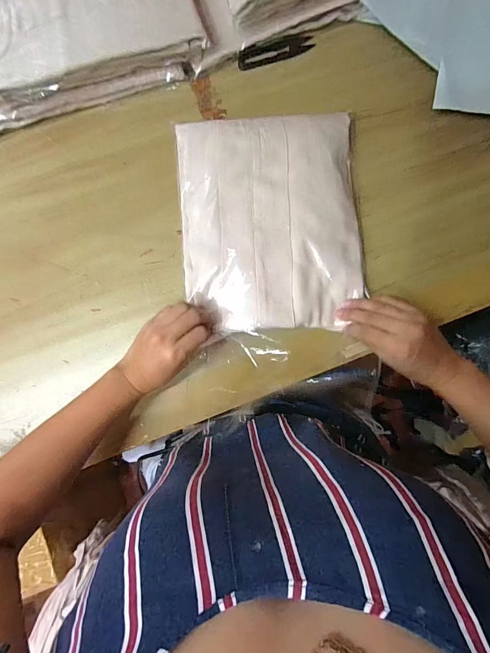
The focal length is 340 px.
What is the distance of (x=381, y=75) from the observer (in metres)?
0.436

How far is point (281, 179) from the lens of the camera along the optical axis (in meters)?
0.390

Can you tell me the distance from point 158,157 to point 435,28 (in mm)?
365

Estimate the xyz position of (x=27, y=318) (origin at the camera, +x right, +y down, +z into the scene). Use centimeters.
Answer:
(-26.1, -0.9, 41.0)

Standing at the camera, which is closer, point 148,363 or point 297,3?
point 148,363

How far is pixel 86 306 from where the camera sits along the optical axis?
0.411 m

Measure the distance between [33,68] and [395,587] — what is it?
1.759ft

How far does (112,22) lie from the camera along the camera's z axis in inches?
14.88

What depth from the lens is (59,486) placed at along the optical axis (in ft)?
1.012

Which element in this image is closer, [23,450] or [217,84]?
[23,450]

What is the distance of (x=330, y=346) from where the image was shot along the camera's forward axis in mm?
392

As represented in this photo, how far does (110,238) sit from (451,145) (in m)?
0.434

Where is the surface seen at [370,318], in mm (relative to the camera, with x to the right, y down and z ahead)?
(132, -8, 358)

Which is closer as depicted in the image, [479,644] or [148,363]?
[479,644]

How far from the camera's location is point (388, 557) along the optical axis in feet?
0.556

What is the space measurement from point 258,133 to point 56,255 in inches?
11.16

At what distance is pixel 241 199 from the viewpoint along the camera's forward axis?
38.9 cm

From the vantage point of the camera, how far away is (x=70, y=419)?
0.329 meters

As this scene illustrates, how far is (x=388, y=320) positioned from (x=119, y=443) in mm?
327

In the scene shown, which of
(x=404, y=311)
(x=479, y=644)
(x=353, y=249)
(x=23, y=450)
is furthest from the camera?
(x=353, y=249)

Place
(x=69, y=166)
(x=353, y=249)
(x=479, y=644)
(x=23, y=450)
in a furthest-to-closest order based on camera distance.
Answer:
(x=69, y=166), (x=353, y=249), (x=23, y=450), (x=479, y=644)

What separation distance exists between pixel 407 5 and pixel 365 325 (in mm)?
389

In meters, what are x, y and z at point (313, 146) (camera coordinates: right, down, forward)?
(0.079, -0.208, 0.395)
